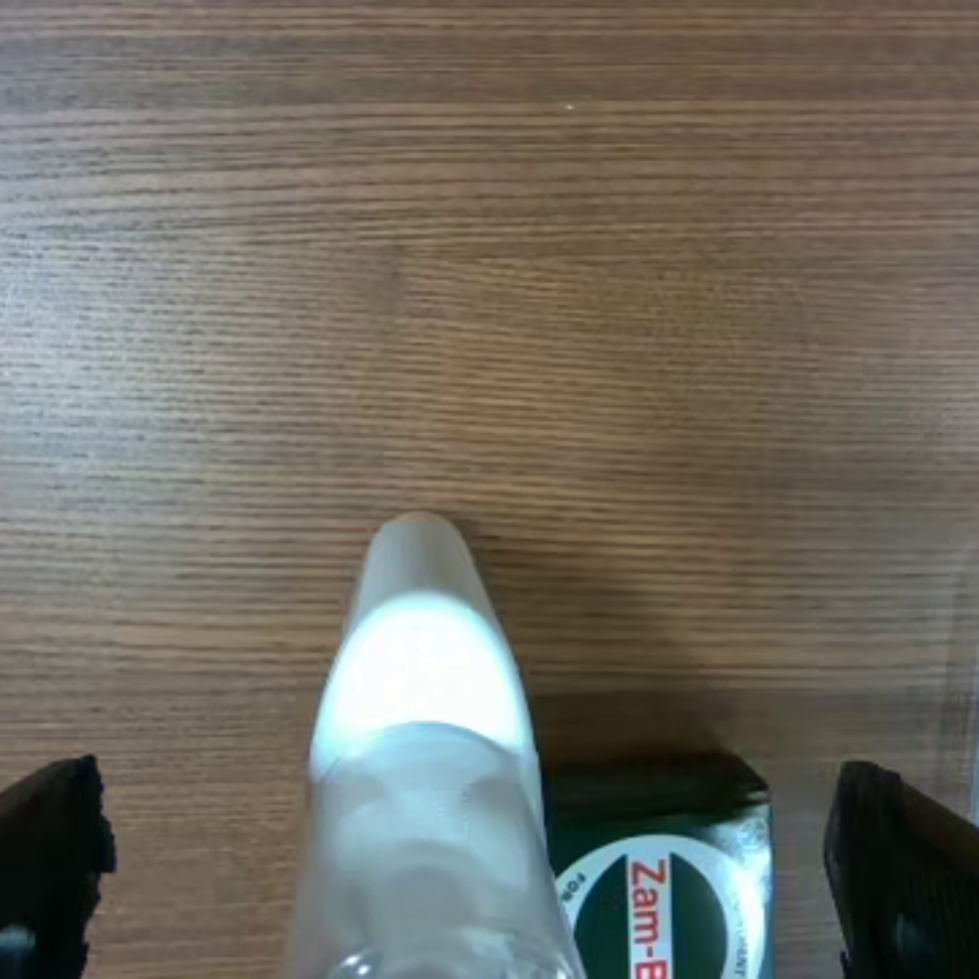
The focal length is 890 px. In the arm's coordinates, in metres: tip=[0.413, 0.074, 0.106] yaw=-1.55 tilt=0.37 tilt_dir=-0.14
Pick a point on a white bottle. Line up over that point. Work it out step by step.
White bottle: pixel (425, 901)
Going straight down, the gripper lands at: (465, 803)
Offset right in the picture ≈ -0.005 m
Offset up in the picture ≈ -0.005 m
Picture right, in the arm's axes = (cos(yaw), sin(yaw)) = (cos(-1.55), sin(-1.55)) = (0.021, -1.000)
Picture up, in the arm's axes = (-sin(yaw), cos(yaw)) = (1.000, 0.021)
Move = offset right × picture right + offset up × picture up = -0.005 × (0.021, -1.000) + (-0.005) × (1.000, 0.021) = (-0.005, 0.005) m
New position = tip + move = (0.413, 0.074) + (-0.005, 0.005) = (0.408, 0.079) m
Distance to move = √((-0.005)² + 0.005²) = 0.007 m
Lined up before moving (within 0.02 m)? 0.007 < 0.02, so yes
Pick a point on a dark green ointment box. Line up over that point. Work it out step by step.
Dark green ointment box: pixel (662, 825)
Going straight down, the gripper lands at: (465, 803)
Offset right in the picture ≈ 0.049 m
Offset up in the picture ≈ -0.049 m
Picture right, in the arm's axes = (cos(yaw), sin(yaw)) = (cos(-1.55), sin(-1.55)) = (0.021, -1.000)
Picture up, in the arm's axes = (-sin(yaw), cos(yaw)) = (1.000, 0.021)
Move = offset right × picture right + offset up × picture up = 0.049 × (0.021, -1.000) + (-0.049) × (1.000, 0.021) = (-0.048, -0.050) m
New position = tip + move = (0.413, 0.074) + (-0.048, -0.050) = (0.365, 0.024) m
Distance to move = √((-0.048)² + (-0.050)²) = 0.069 m
Lined up before moving (within 0.02 m)? 0.069 ≥ 0.02, so no
